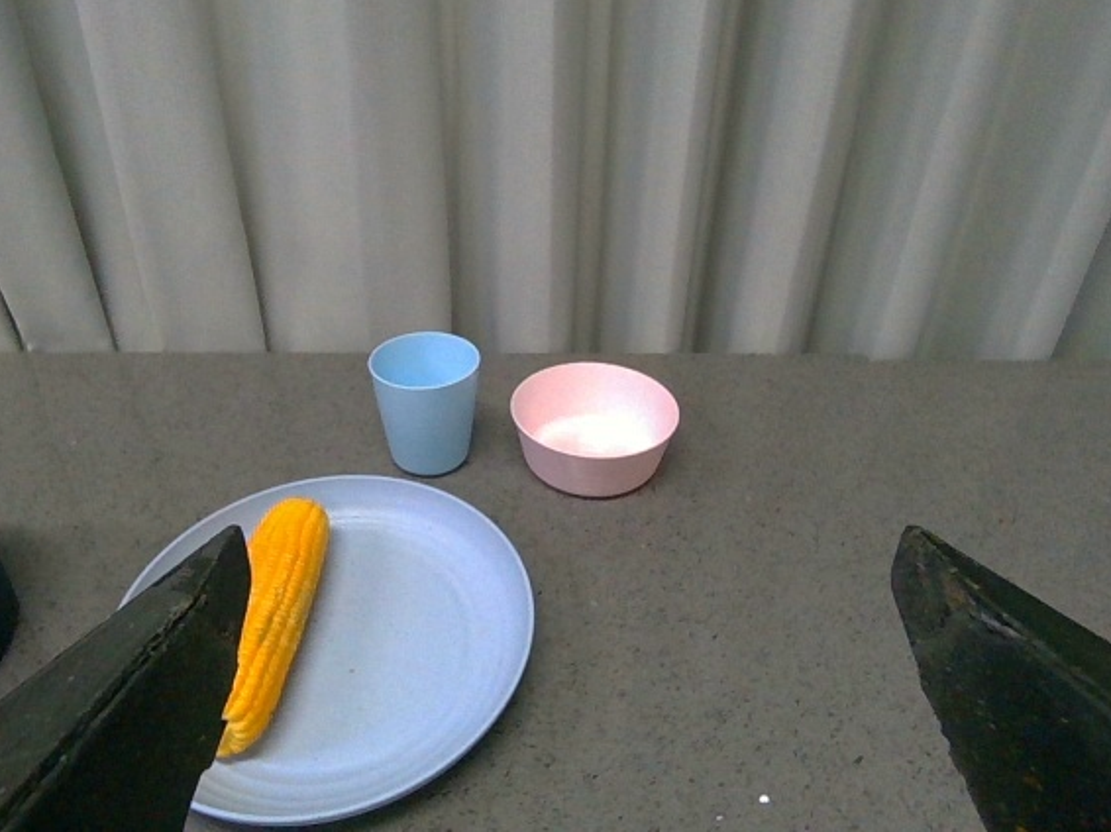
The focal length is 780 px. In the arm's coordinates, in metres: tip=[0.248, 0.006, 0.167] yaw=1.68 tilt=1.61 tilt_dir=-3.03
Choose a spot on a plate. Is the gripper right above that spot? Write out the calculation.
Plate: at (413, 636)
Going straight down, the gripper lands: below the image
Gap right in the image ≈ -0.060 m
Gap up in the image ≈ 0.234 m
Image right, in the arm's axes = (cos(yaw), sin(yaw)) = (cos(1.68), sin(1.68)) = (-0.109, 0.994)
Image up, in the arm's axes = (-sin(yaw), cos(yaw)) = (-0.994, -0.109)
Move = gap right * image right + gap up * image up = -0.060 * (-0.109, 0.994) + 0.234 * (-0.994, -0.109) = (-0.226, -0.085) m
Target = tip + move = (0.248, 0.006) + (-0.226, -0.085) = (0.022, -0.079) m
Length of the move = sqrt((-0.226)^2 + (-0.085)^2) = 0.241 m
Lined up (within 0.02 m)? 0.241 >= 0.02, so no
